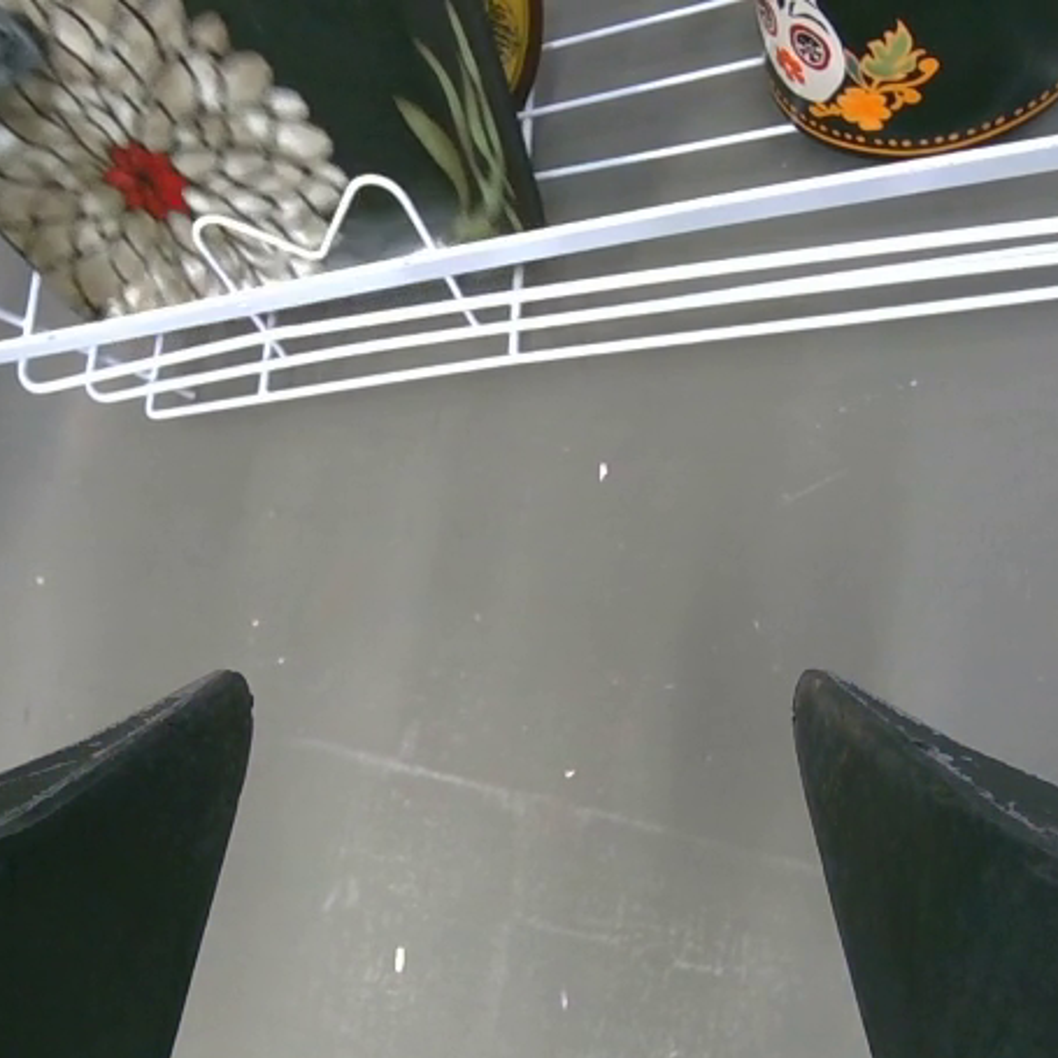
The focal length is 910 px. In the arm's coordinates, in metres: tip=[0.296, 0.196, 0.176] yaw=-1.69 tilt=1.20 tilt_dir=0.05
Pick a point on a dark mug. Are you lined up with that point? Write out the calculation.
Dark mug: at (873, 75)
Going straight down, the gripper lands at: (718, 765)
Error right in the picture ≈ 0.069 m
Error up in the picture ≈ 0.184 m
Picture right, in the arm's axes = (cos(yaw), sin(yaw)) = (cos(-1.69), sin(-1.69)) = (-0.119, -0.993)
Picture up, in the arm's axes = (-sin(yaw), cos(yaw)) = (0.993, -0.119)
Move = error right × picture right + error up × picture up = 0.069 × (-0.119, -0.993) + 0.184 × (0.993, -0.119) = (0.175, -0.090) m
New position = tip + move = (0.296, 0.196) + (0.175, -0.090) = (0.471, 0.106) m
Length of the move = √(0.175² + (-0.090)²) = 0.197 m
Lined up (within 0.02 m)? 0.197 ≥ 0.02, so no
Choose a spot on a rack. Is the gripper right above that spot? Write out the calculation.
Rack: at (1038, 219)
Going straight down, the gripper lands at: (718, 765)
Error right in the picture ≈ 0.115 m
Error up in the picture ≈ 0.168 m
Picture right, in the arm's axes = (cos(yaw), sin(yaw)) = (cos(-1.69), sin(-1.69)) = (-0.119, -0.993)
Picture up, in the arm's axes = (-sin(yaw), cos(yaw)) = (0.993, -0.119)
Move = error right × picture right + error up × picture up = 0.115 × (-0.119, -0.993) + 0.168 × (0.993, -0.119) = (0.153, -0.134) m
New position = tip + move = (0.296, 0.196) + (0.153, -0.134) = (0.449, 0.062) m
Length of the move = √(0.153² + (-0.134)²) = 0.203 m
Lined up (within 0.02 m)? 0.203 ≥ 0.02, so no
